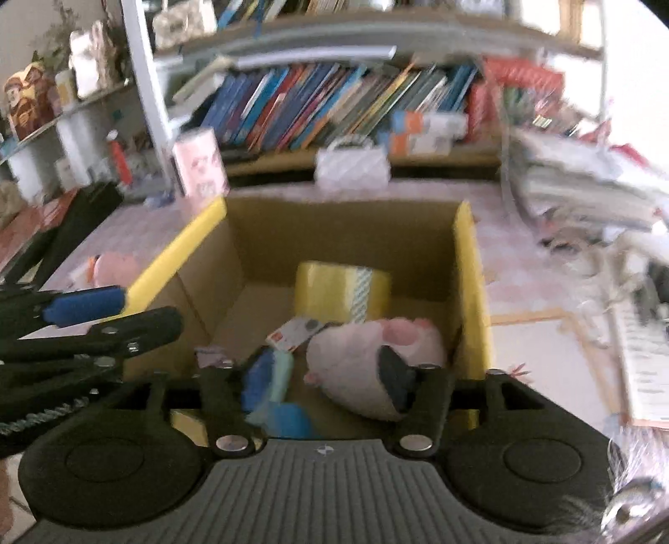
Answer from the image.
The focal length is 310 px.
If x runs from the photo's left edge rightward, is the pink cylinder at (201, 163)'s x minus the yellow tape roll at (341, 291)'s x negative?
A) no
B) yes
B
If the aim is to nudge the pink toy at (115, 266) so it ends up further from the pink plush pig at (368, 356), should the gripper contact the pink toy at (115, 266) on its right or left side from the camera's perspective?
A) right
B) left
A
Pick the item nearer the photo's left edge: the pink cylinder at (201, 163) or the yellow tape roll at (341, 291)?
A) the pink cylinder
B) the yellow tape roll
A
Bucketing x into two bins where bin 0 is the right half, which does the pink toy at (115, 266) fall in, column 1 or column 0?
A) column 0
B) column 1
B
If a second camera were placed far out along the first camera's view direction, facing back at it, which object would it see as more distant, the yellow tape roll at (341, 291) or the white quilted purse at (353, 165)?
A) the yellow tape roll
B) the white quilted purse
A
